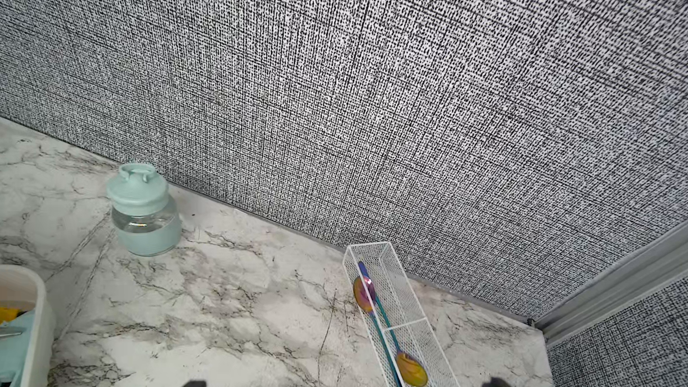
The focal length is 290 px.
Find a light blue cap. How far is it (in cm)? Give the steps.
Position in the image: (136, 188)
Edges: (137, 163), (137, 216)
Size in pixels = 216 − 163 = 53 px
Real size ≈ 7.2 cm
Distance = focal length × real size ÷ size in pixels = 290 × 7.2 ÷ 53 = 39.4 cm
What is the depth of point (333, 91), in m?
0.407
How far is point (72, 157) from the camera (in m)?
0.521
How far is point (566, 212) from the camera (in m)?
0.440
